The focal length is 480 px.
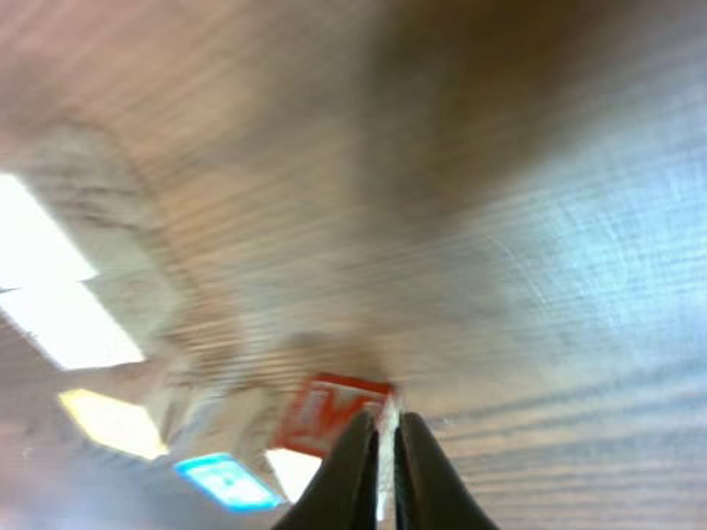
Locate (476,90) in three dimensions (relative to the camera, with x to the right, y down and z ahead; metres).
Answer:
(0.023, -0.032, 0.087)

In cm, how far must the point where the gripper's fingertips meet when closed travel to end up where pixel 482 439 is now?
6.8

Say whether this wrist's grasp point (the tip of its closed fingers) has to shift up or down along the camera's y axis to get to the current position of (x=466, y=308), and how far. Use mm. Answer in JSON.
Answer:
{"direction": "up", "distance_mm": 23}

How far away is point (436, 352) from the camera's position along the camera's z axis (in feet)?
0.437

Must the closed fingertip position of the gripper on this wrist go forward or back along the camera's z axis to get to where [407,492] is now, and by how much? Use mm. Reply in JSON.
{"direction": "back", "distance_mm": 26}

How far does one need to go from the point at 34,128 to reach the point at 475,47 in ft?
0.404

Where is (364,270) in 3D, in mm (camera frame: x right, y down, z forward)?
(3, 1, 125)

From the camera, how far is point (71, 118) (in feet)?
0.426

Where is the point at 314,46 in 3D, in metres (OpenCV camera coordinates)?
(-0.007, -0.043, 0.094)

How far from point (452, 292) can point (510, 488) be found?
0.284ft

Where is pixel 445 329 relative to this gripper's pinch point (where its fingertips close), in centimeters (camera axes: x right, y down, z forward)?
(1.9, -1.7, 3.2)

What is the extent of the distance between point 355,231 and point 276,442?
0.069 m

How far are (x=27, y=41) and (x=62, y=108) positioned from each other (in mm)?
16

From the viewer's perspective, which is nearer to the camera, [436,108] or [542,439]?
[436,108]

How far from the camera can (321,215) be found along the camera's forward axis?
0.390 feet

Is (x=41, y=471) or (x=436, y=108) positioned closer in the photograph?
(x=436, y=108)

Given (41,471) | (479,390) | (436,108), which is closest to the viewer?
(436,108)

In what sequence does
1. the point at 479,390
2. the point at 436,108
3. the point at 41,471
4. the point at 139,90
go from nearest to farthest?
the point at 436,108
the point at 139,90
the point at 479,390
the point at 41,471

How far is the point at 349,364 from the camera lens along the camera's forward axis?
15.0 centimetres

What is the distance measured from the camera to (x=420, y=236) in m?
0.112

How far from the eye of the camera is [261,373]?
0.172 meters

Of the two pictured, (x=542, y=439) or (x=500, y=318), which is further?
(x=542, y=439)

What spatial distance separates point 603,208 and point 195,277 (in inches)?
4.61

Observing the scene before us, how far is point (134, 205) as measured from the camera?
0.139m

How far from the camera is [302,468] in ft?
0.457

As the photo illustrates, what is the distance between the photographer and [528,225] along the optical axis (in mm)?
100
